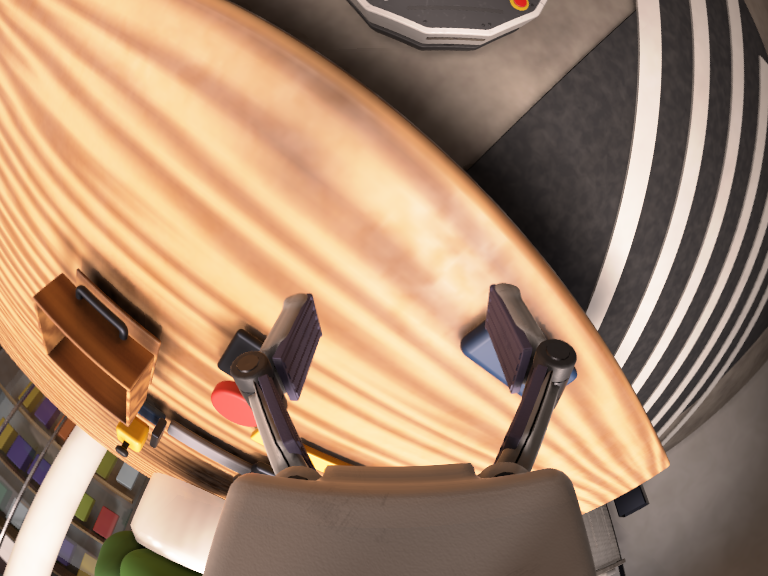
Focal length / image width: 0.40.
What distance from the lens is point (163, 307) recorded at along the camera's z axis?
0.840 feet

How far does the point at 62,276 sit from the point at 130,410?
163 mm

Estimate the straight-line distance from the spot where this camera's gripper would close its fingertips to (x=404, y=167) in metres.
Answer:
0.102

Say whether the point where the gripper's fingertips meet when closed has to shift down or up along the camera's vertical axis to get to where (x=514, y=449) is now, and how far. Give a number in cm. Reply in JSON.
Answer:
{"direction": "down", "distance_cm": 3.0}

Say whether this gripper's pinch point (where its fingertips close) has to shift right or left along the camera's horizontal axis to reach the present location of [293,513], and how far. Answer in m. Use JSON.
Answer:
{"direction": "left", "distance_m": 0.024}

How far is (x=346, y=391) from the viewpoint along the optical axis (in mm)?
298

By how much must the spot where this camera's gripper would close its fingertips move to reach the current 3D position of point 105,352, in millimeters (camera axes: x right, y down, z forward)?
(-272, 48, 64)

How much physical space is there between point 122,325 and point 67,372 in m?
0.153

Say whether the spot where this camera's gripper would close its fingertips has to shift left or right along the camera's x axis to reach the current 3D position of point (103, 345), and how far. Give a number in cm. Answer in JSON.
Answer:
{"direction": "left", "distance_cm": 27.7}

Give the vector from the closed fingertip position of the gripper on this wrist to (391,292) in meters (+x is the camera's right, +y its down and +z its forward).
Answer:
(-0.002, -0.010, 0.097)

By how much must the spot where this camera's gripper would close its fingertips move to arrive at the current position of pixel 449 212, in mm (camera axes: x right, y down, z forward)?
(36, -64, 62)

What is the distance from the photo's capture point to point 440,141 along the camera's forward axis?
859 mm

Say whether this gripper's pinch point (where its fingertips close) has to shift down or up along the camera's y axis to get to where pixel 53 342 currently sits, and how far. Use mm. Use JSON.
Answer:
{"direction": "down", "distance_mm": 54}

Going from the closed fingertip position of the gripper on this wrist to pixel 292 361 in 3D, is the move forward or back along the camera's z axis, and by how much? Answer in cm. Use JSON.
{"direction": "back", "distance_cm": 2.6}

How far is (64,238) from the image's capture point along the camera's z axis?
217 mm

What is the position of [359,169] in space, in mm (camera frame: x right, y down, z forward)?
(-16, -76, 185)

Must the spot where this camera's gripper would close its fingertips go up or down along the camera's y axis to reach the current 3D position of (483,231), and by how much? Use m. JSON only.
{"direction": "up", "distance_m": 0.053}

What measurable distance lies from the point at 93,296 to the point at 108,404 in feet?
0.485

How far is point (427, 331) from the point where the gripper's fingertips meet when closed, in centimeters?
12.1

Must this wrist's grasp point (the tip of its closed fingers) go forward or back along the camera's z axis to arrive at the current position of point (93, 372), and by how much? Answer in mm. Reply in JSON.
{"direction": "forward", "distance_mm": 114}
